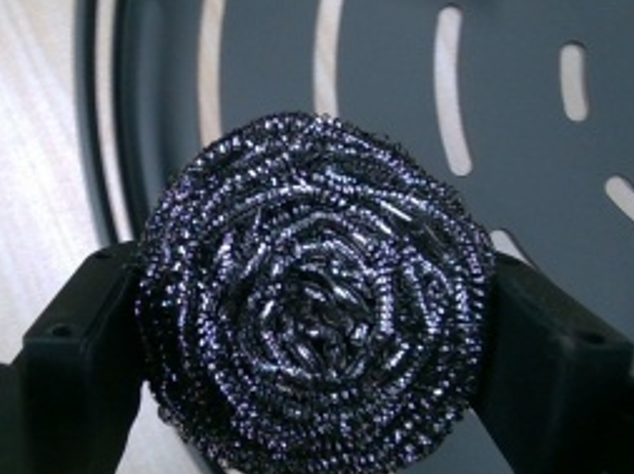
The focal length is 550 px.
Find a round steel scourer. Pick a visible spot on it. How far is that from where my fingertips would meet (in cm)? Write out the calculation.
Where the fingertips would meet: pixel (287, 269), depth ≈ 11.2 cm
Round steel scourer: pixel (317, 252), depth ≈ 6.6 cm
Ahead = object depth - fingertip depth = 6.6 - 11.2 = -4.6 cm
Right of the fingertips ≈ 0.0 cm
Down from the fingertips ≈ -0.5 cm
Total distance = sqrt(ahead^2 + right^2 + down^2) = sqrt((-4.6)^2 + 0.0^2 + (-0.5)^2) = 4.6 cm
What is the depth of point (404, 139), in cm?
18.3
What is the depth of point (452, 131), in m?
0.181
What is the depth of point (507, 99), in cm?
18.0
